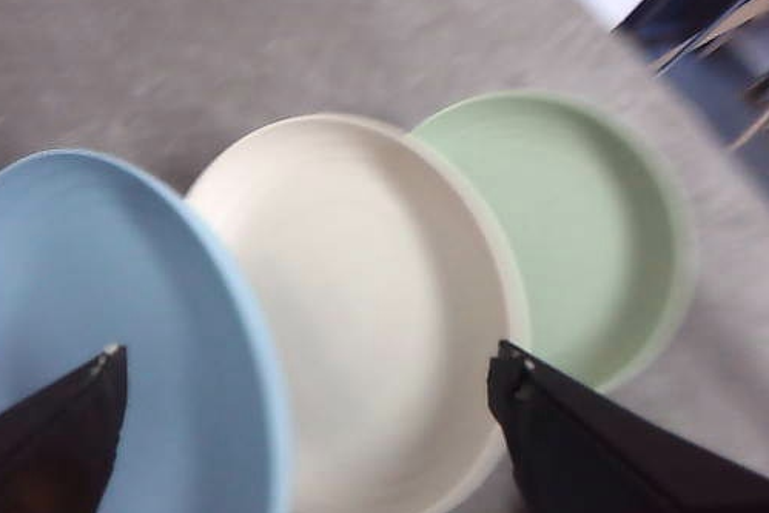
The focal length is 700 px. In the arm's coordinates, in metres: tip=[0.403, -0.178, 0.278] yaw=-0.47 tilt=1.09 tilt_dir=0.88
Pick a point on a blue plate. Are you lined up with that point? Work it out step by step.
Blue plate: at (76, 254)
Spot straight below the gripper: below the image
Error right in the image ≈ -0.046 m
Error up in the image ≈ 0.117 m
Image right, in the arm's axes = (cos(yaw), sin(yaw)) = (cos(-0.47), sin(-0.47)) = (0.892, -0.453)
Image up, in the arm's axes = (-sin(yaw), cos(yaw)) = (0.453, 0.892)
Move = error right × image right + error up × image up = -0.046 × (0.892, -0.453) + 0.117 × (0.453, 0.892) = (0.012, 0.125) m
Target = tip + move = (0.403, -0.178) + (0.012, 0.125) = (0.415, -0.053) m
Distance to move = √(0.012² + 0.125²) = 0.126 m
Lined up (within 0.02 m)? 0.126 ≥ 0.02, so no
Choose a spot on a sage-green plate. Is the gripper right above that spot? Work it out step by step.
Sage-green plate: at (589, 210)
Spot straight below the gripper: below the image
Error right in the image ≈ 0.250 m
Error up in the image ≈ 0.229 m
Image right, in the arm's axes = (cos(yaw), sin(yaw)) = (cos(-0.47), sin(-0.47)) = (0.892, -0.453)
Image up, in the arm's axes = (-sin(yaw), cos(yaw)) = (0.453, 0.892)
Move = error right × image right + error up × image up = 0.250 × (0.892, -0.453) + 0.229 × (0.453, 0.892) = (0.327, 0.091) m
Target = tip + move = (0.403, -0.178) + (0.327, 0.091) = (0.730, -0.087) m
Distance to move = √(0.327² + 0.091²) = 0.339 m
Lined up (within 0.02 m)? 0.339 ≥ 0.02, so no
